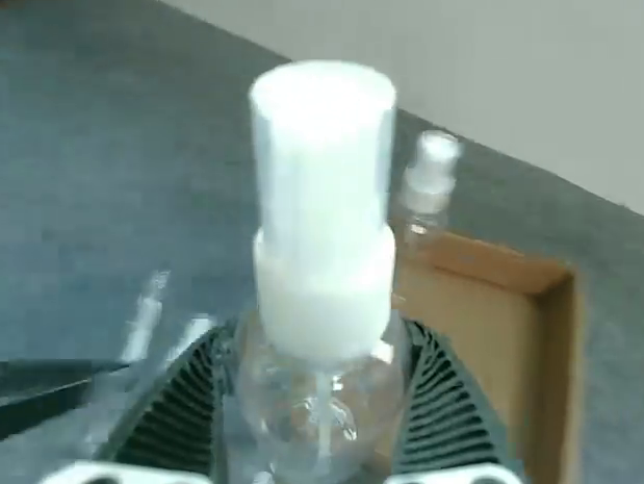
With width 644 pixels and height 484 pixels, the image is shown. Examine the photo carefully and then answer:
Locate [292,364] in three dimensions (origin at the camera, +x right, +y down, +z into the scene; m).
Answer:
(-0.007, 0.028, 0.105)

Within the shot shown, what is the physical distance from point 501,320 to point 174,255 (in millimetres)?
246

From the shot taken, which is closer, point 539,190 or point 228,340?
point 228,340

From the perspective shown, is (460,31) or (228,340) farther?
(460,31)

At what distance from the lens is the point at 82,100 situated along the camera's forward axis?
18.27 inches

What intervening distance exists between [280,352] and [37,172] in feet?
1.28

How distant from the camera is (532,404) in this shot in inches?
11.67

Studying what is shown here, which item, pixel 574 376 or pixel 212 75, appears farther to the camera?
pixel 212 75

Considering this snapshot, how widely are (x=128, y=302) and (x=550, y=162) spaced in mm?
366

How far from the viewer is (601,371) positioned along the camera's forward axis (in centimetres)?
31.2

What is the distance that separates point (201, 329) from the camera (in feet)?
1.06

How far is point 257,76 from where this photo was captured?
49.2 centimetres

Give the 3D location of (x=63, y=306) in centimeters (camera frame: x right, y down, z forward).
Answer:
(-17.9, 4.5, 33.3)

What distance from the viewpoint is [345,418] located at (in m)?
0.11

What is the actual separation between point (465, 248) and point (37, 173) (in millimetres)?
357

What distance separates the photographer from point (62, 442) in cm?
28.1

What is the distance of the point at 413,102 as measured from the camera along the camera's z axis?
0.46 meters
